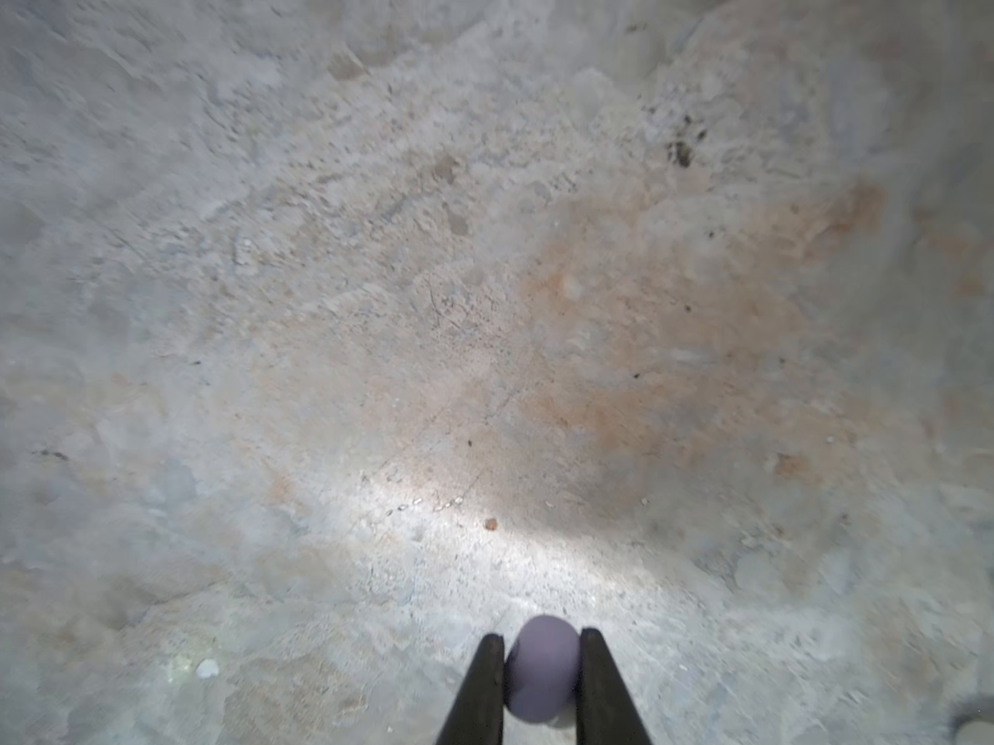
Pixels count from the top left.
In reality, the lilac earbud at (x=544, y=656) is 1.4 centimeters wide.
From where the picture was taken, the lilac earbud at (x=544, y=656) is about 8.2 centimeters away.
